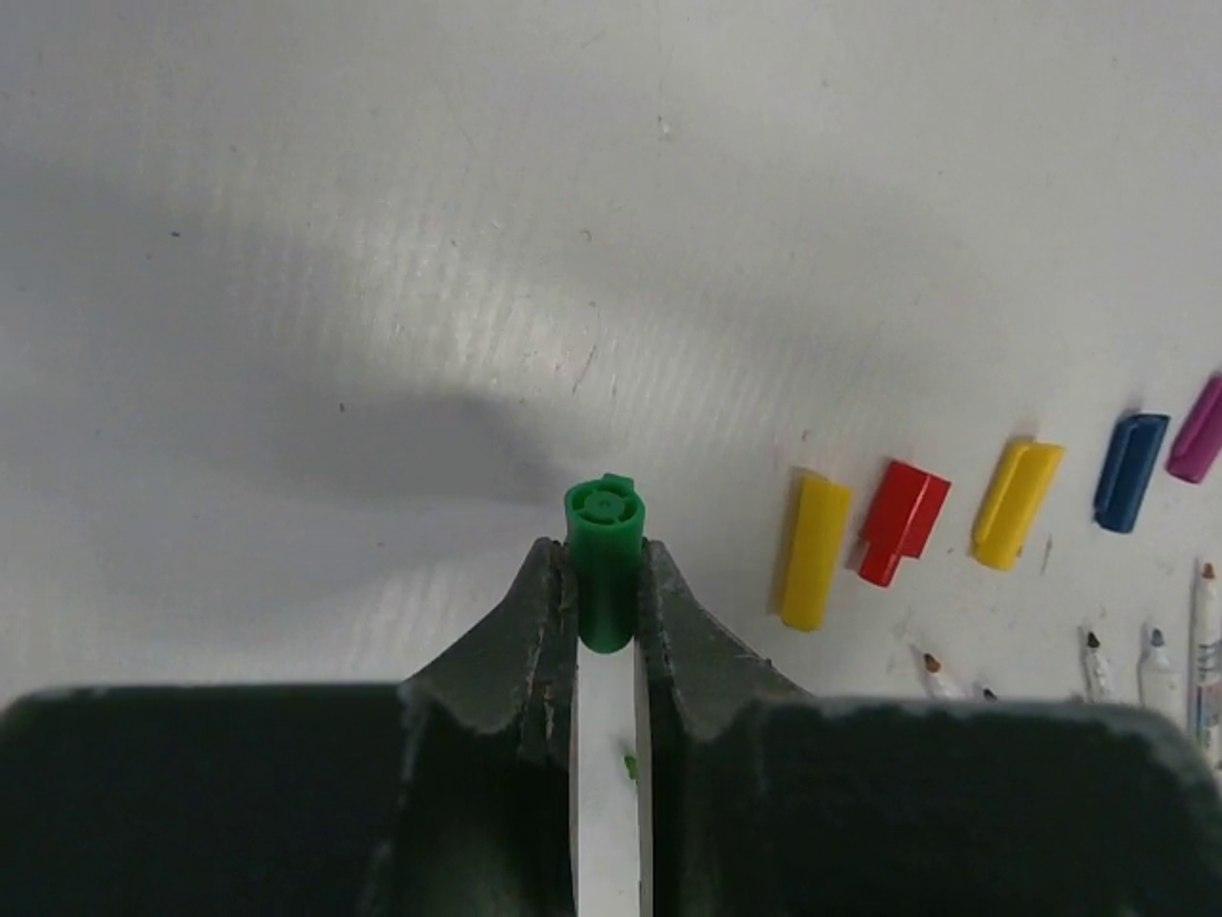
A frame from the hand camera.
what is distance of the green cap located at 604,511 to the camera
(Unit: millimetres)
roughly 123 millimetres
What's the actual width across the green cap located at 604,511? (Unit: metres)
roughly 0.01 metres
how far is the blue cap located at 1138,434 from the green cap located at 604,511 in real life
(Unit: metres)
roughly 0.22 metres
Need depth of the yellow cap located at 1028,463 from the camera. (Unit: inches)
roughly 9 inches
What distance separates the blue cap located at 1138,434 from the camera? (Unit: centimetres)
roughly 25 centimetres
